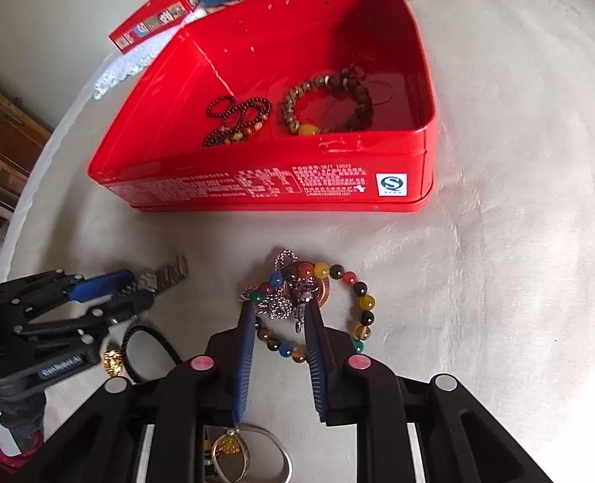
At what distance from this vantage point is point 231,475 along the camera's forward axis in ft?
0.426

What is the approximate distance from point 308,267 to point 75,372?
0.147 metres

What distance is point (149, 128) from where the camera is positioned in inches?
9.62

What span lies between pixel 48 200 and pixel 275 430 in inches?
20.18

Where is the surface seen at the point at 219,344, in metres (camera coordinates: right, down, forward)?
(-0.025, 0.034, 0.088)

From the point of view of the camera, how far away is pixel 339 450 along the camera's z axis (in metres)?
0.122

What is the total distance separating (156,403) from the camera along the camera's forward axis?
62 millimetres

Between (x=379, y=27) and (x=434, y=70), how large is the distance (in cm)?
9.2

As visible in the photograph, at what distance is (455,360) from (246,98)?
10.55 inches

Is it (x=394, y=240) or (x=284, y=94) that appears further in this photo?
(x=284, y=94)

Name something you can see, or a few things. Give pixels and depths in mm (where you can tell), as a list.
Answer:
- red tin box (279, 190): 161 mm
- silver chain (283, 304)
- brown bead bracelet (328, 105)
- colourful bead bracelet (353, 304)
- dark bead string (237, 119)

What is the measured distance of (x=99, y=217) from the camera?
0.265m

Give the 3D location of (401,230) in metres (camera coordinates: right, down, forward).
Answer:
(0.059, -0.006, 0.156)

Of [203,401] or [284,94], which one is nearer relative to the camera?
[203,401]

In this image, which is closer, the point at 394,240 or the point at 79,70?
the point at 394,240

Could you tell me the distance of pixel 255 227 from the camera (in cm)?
18.9

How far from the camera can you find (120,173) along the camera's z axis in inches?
6.62

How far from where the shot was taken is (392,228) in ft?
0.519
